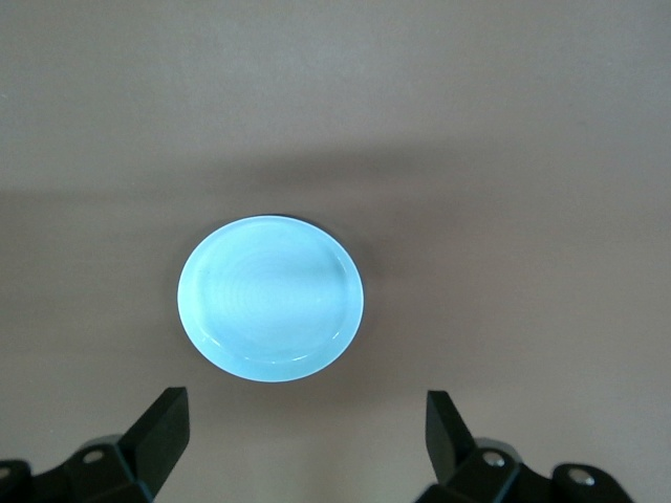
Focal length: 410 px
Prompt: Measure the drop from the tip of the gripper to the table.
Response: The drop is 25.4 cm.

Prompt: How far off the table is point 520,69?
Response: Its height is 0.0 cm.

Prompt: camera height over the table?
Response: The camera is at 39.0 cm.

